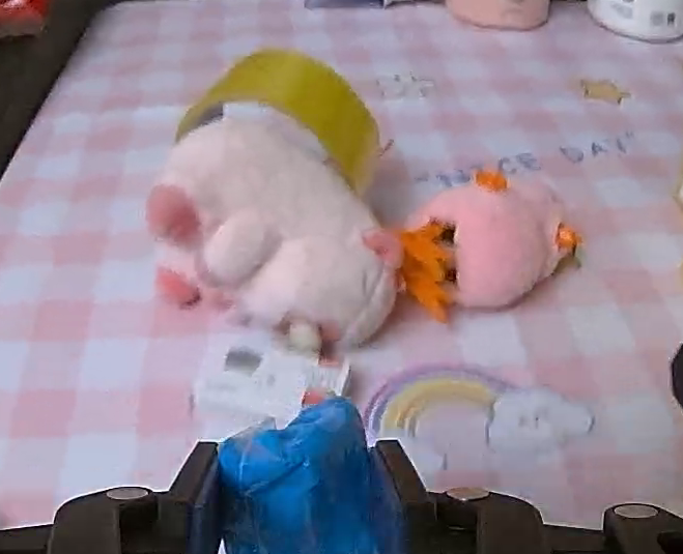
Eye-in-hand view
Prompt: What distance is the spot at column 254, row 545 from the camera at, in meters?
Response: Looks like 0.128 meters.

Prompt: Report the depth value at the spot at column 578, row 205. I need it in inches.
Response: Approximately 15.9 inches.

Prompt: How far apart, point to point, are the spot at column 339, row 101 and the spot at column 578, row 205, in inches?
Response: I'd say 6.0 inches.

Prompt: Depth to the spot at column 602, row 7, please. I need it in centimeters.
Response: I'd estimate 59.7 centimeters.

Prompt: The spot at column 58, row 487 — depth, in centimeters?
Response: Approximately 26.3 centimeters.

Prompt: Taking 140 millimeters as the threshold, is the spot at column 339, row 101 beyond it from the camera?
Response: Yes

